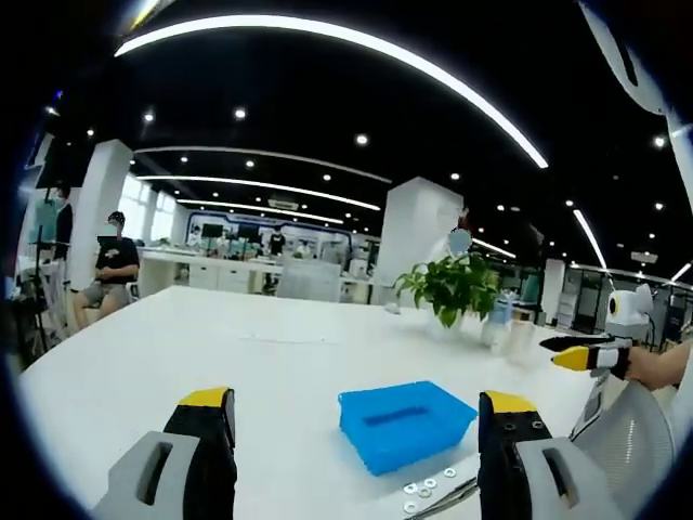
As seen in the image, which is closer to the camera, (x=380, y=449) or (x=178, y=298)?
(x=380, y=449)

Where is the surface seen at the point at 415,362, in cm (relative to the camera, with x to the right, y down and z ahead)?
(16.3, 23.6, 62.6)

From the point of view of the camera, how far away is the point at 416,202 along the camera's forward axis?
3162mm

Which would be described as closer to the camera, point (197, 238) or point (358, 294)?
point (358, 294)

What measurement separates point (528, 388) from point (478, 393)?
0.595 ft

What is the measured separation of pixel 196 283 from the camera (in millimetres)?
2094

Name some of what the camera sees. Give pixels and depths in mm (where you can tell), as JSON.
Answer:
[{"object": "container", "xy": [406, 423], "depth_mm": 308}, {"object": "tweezers", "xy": [454, 498]}]

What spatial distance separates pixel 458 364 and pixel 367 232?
15.574ft

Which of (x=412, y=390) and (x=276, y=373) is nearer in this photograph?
(x=412, y=390)

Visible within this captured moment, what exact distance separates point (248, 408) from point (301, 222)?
5.17 metres

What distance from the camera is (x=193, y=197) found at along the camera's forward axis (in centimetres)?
443.2

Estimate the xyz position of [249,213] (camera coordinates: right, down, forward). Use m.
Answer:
(-2.651, -1.632, 4.914)

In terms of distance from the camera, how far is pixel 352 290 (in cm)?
341.7

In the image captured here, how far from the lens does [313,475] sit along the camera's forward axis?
17.8cm

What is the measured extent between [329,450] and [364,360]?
368 millimetres

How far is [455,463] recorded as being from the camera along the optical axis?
8.21 inches

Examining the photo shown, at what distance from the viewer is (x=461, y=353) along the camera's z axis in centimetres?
75.6

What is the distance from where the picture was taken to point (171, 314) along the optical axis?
579 millimetres
